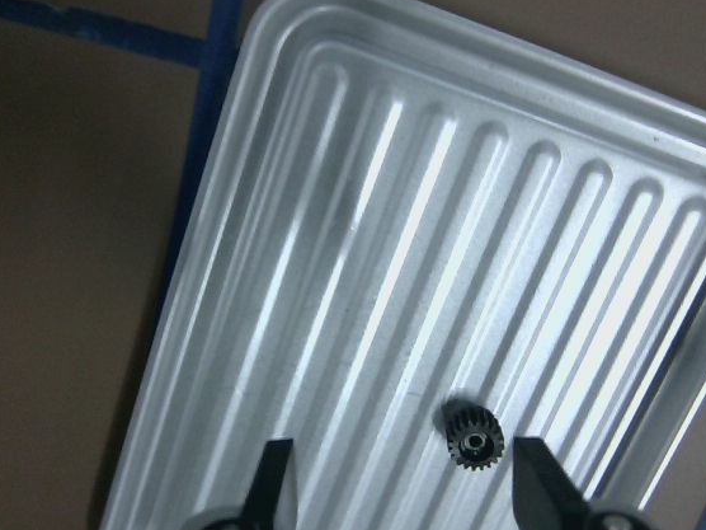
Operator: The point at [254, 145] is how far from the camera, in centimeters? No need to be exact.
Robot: Around 21 centimeters.
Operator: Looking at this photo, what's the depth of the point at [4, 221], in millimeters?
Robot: Approximately 216 millimeters.
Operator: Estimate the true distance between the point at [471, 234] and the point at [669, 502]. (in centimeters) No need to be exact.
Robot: Around 14 centimeters.
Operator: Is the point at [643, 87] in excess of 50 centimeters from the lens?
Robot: Nope
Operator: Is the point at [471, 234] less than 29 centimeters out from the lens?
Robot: Yep
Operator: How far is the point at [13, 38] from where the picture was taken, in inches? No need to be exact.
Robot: It's roughly 8 inches from the lens.
